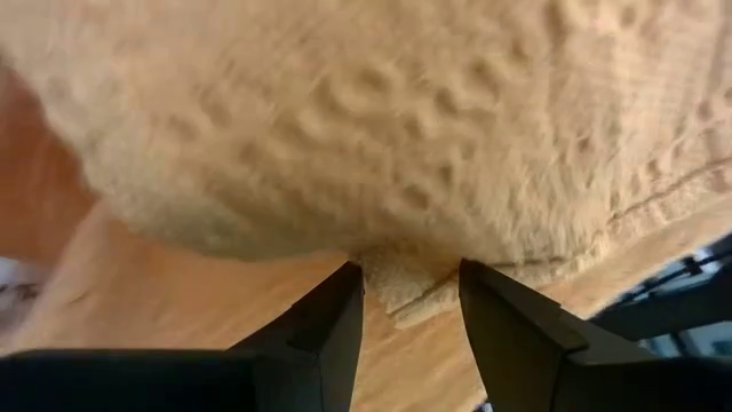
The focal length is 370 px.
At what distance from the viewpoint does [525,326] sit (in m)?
0.07

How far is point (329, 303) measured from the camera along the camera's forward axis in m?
0.07

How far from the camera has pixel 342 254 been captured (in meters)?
0.11

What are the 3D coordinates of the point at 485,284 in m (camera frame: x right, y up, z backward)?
(0.026, -0.017, -0.084)

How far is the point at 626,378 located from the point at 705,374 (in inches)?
0.40

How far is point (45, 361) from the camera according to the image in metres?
0.04

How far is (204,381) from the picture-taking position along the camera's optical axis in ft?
0.12

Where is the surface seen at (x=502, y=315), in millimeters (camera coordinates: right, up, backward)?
(27, -21, -75)

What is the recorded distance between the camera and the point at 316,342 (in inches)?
2.30

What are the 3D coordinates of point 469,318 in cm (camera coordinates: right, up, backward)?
(2.6, -2.8, -9.4)

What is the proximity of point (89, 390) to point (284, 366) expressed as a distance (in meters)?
0.02

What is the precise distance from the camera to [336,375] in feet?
0.22

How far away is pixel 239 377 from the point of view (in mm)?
35

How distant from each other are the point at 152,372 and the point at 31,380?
0.50 inches

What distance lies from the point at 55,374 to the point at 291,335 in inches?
1.21

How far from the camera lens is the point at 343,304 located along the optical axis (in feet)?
0.24

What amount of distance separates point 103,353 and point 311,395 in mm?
27
